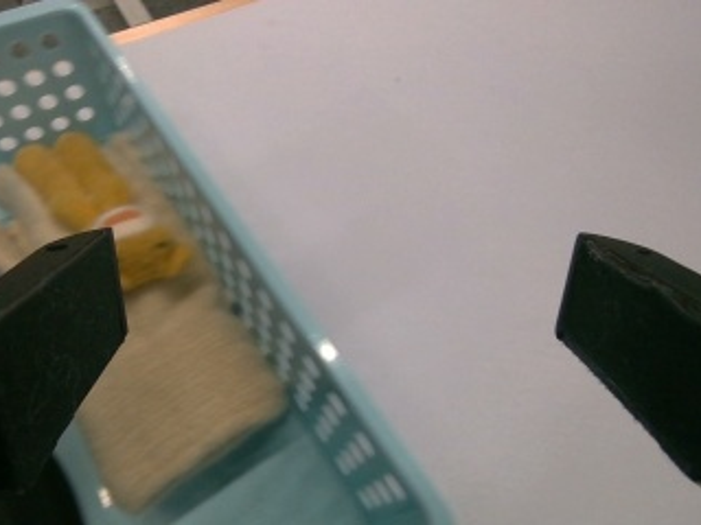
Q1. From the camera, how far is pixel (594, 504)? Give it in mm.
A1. About 219 millimeters

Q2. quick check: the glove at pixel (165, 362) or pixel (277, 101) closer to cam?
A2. The glove at pixel (165, 362)

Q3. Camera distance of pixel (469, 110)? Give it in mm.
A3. About 339 millimeters

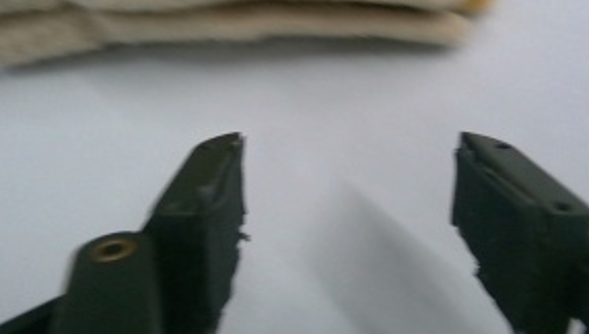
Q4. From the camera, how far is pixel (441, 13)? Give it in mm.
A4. About 157 millimeters

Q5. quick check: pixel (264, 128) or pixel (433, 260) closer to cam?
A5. Pixel (433, 260)

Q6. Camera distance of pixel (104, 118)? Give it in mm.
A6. About 164 millimeters

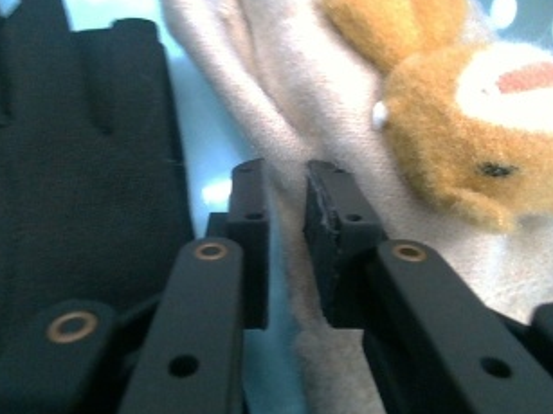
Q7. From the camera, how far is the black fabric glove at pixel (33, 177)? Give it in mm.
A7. About 98 millimeters

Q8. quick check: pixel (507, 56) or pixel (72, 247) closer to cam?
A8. Pixel (507, 56)

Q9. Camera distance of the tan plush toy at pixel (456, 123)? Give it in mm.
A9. About 68 millimeters

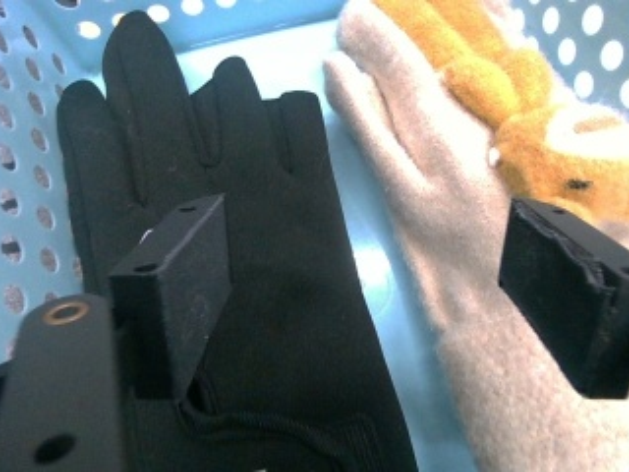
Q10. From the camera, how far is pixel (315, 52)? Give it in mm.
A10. About 194 millimeters

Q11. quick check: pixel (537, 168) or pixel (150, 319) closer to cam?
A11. Pixel (150, 319)

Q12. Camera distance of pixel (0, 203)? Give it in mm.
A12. About 132 millimeters

